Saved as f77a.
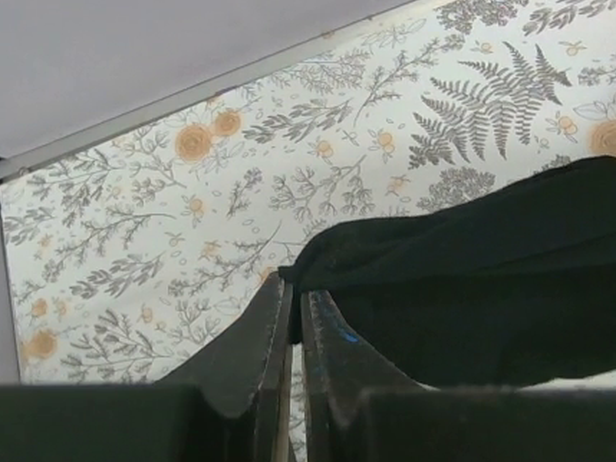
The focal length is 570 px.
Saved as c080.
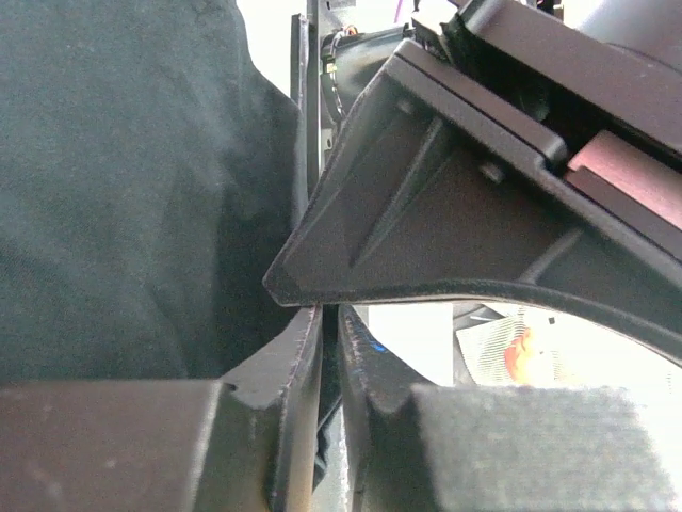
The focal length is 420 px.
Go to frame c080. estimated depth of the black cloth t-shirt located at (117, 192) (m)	0.151
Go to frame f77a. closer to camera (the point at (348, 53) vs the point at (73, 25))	point at (73, 25)
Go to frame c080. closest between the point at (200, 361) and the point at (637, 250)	point at (637, 250)
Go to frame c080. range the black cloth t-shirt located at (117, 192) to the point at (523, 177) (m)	0.134
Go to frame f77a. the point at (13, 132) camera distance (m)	0.602
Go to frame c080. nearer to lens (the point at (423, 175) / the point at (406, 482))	point at (406, 482)
